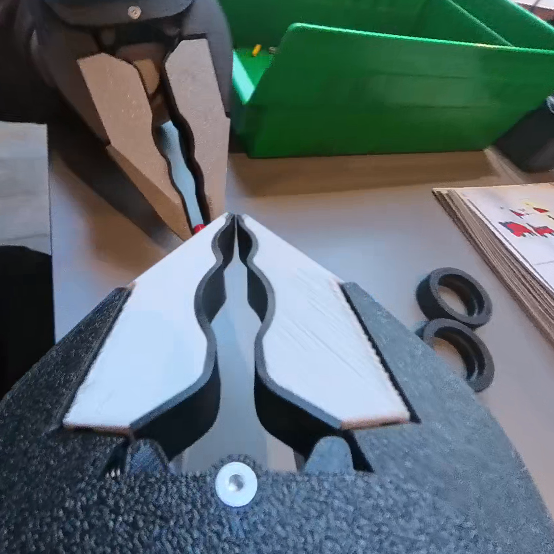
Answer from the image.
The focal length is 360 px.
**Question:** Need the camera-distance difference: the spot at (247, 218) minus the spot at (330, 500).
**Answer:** By about 7.6 cm.

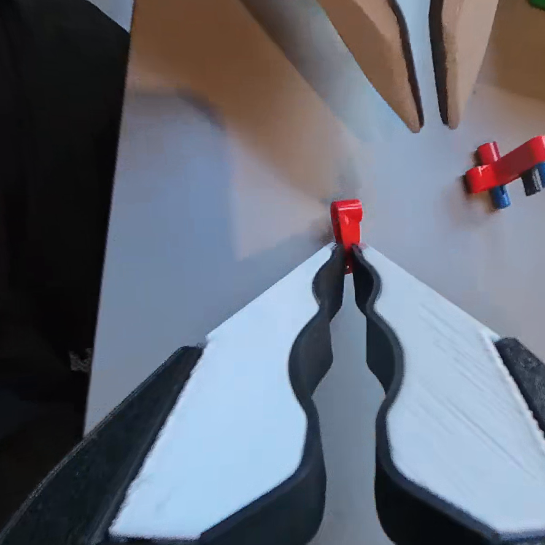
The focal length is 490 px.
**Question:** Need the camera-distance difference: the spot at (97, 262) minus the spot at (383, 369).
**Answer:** By about 18.2 cm.

